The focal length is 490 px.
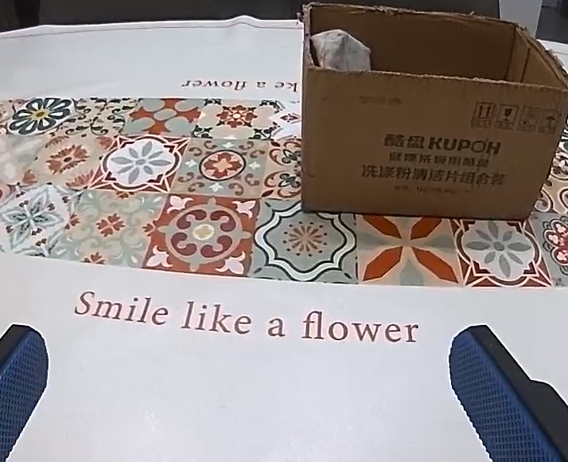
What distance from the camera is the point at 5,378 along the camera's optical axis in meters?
0.09

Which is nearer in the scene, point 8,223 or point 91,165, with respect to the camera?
point 8,223

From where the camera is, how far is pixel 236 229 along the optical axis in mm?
451

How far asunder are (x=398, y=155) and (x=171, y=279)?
0.723ft

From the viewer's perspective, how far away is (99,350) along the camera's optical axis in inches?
13.90

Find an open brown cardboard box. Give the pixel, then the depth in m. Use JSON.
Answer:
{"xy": [437, 135], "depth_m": 0.389}

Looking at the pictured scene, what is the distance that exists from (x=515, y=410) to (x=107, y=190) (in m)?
0.47

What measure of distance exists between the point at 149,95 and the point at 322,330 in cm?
42.5

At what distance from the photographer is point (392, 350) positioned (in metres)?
0.36

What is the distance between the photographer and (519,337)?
36.3 centimetres

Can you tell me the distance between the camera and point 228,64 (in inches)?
27.49

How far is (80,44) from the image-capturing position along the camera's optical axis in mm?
783

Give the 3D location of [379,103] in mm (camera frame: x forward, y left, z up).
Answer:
(371, -76, 99)

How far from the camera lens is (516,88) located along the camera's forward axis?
34.9 centimetres

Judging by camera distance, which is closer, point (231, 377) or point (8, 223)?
point (231, 377)

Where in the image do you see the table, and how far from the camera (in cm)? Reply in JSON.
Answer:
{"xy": [175, 446], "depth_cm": 30.3}

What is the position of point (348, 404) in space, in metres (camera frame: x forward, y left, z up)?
(0.328, -0.047, -0.122)

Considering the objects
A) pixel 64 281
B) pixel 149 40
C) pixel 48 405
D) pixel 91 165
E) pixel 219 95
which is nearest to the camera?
pixel 48 405

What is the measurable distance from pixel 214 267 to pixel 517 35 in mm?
392
